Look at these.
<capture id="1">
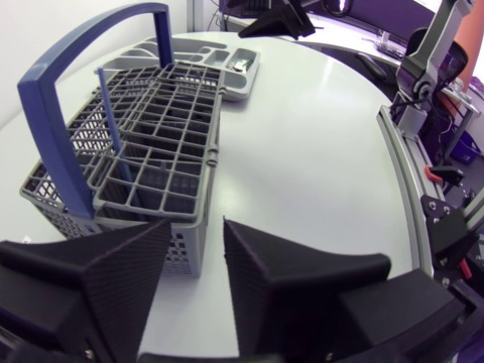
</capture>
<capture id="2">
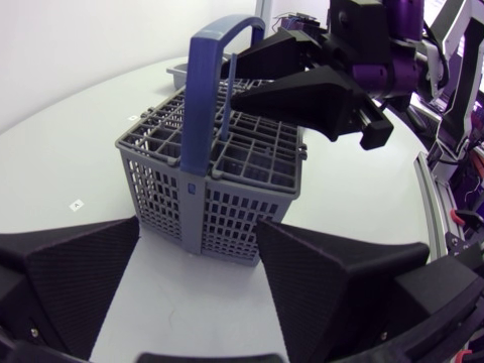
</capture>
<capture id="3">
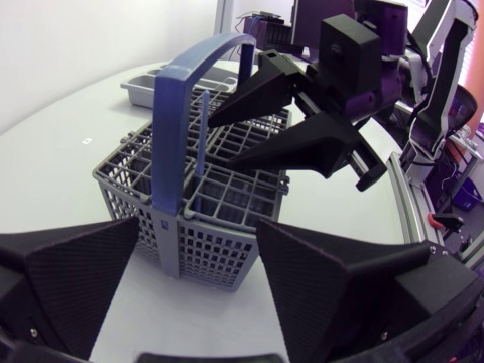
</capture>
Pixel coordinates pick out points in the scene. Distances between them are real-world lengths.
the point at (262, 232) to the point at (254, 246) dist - 6.1cm
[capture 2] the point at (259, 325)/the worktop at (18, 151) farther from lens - the worktop at (18, 151)
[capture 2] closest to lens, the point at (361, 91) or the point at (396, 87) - the point at (361, 91)
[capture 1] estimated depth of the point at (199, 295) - 20.4cm
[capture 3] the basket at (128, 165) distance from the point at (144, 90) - 33.6cm
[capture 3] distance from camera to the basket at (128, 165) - 17.7cm
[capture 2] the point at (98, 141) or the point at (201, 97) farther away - the point at (98, 141)
